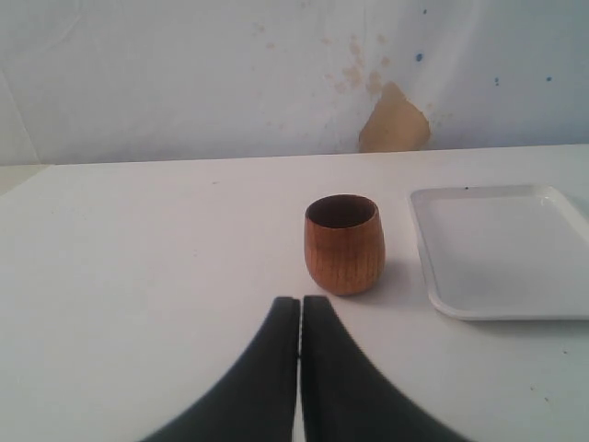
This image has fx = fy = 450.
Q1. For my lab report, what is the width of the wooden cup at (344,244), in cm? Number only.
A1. 7.2

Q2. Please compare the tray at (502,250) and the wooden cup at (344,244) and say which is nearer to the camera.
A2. wooden cup

